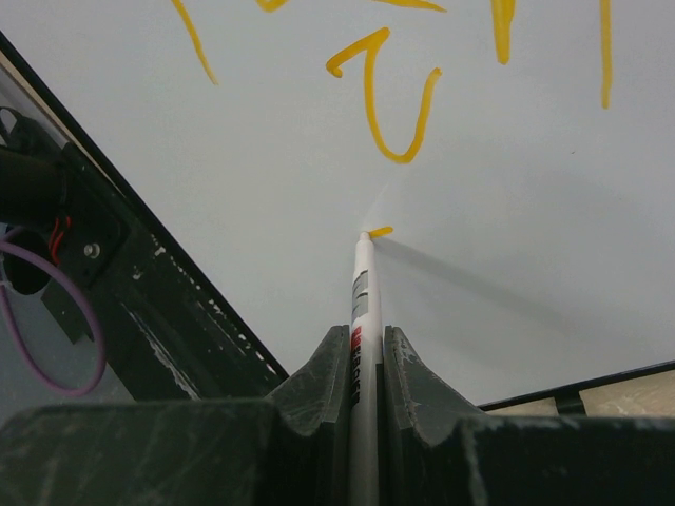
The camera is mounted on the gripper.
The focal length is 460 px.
pixel (305, 318) ↔ pixel (421, 120) distance (inches) = 4.6
pixel (508, 121) z-depth (inches) = 6.4
foreground pick, pixel (586, 322) vs pixel (203, 314) = pixel (586, 322)
pixel (421, 120) or pixel (590, 331) farther away = pixel (590, 331)
spatial distance pixel (508, 121) to pixel (203, 314) (inches) = 11.1
pixel (586, 322) / pixel (254, 260) distance (inches) = 6.2
depth reading for pixel (254, 260) (inches) = 8.7
pixel (305, 318) distance from viewpoint (inches) = 9.3
